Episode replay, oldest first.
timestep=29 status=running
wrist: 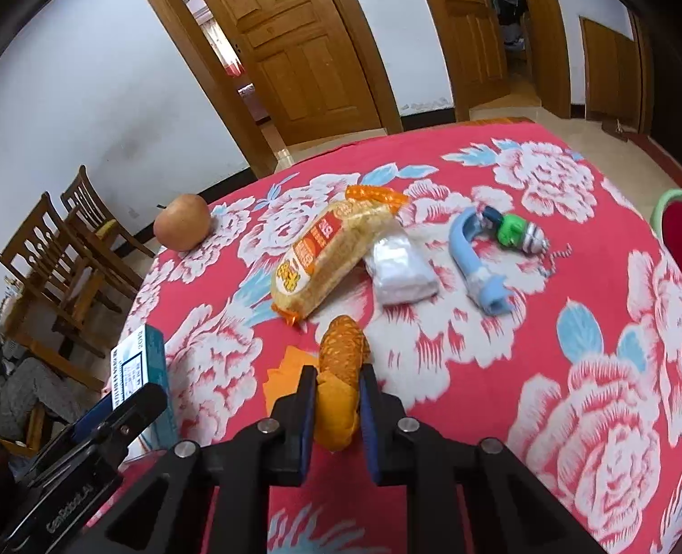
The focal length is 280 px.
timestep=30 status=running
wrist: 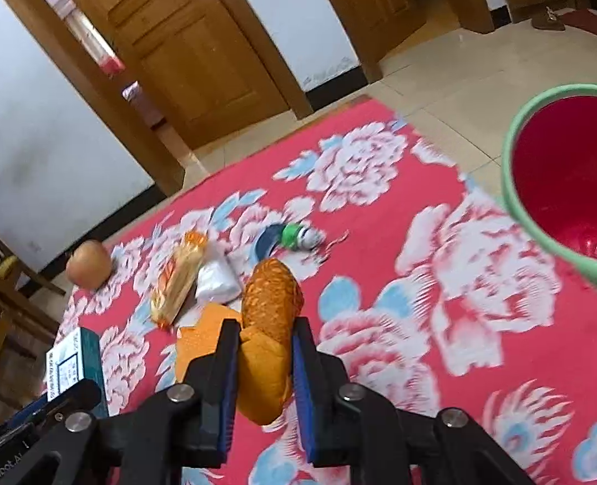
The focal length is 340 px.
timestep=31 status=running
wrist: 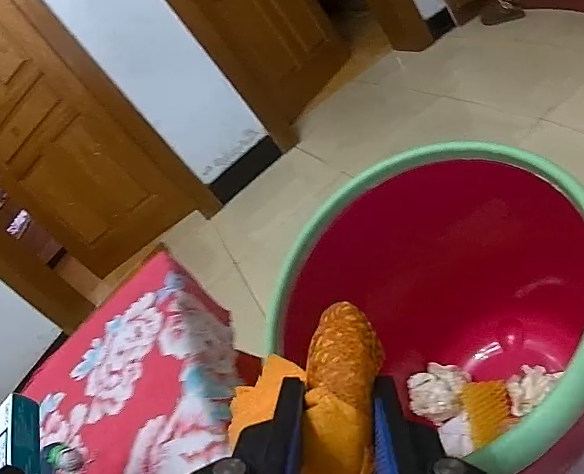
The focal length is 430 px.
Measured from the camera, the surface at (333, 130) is 1801 millimeters away.
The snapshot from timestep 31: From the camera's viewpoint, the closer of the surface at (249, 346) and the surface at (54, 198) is the surface at (249, 346).
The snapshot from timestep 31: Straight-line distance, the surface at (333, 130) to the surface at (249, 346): 1047 millimeters.
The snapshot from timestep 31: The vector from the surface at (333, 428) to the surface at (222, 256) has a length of 1513 millimeters.
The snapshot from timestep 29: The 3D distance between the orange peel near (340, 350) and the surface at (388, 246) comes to 65 millimeters.
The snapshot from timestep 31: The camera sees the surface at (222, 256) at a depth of 1587 millimeters.
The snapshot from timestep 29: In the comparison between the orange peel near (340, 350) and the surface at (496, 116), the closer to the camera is the orange peel near (340, 350).
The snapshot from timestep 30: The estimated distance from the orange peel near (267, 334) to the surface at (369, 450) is 58 millimeters.
